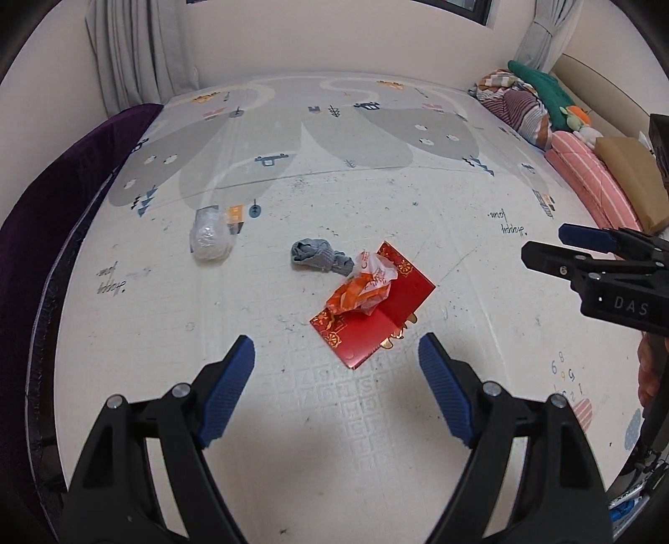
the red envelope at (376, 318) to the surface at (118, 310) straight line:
16.1 inches
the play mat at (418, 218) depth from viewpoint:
16.8 inches
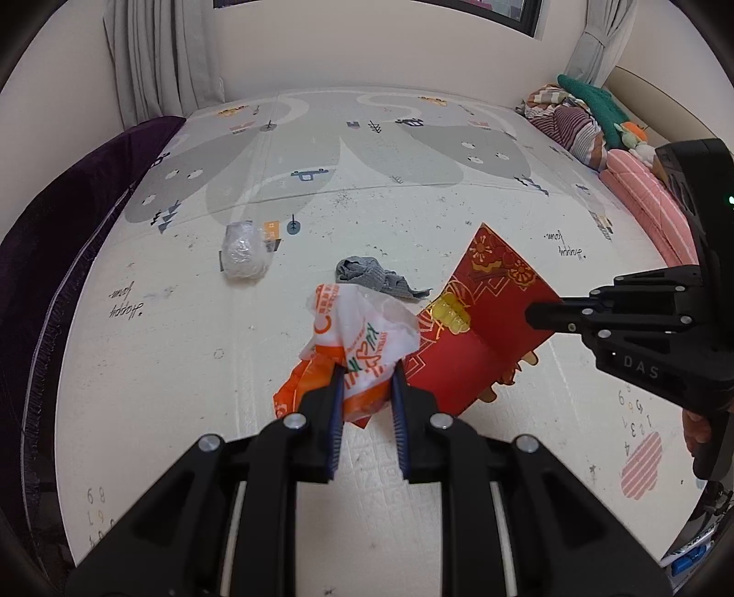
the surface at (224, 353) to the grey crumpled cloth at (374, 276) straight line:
8.0 inches
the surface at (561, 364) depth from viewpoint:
12.5 inches
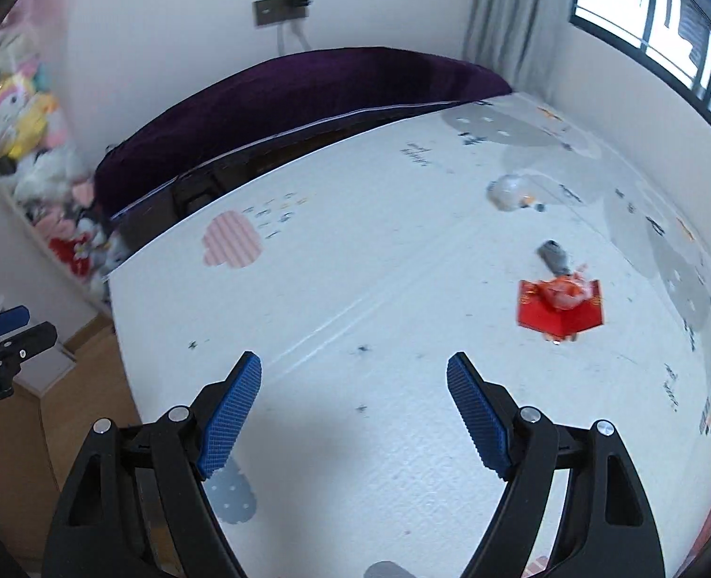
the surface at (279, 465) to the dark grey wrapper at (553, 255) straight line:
21.0 inches
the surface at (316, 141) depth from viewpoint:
26.4 inches
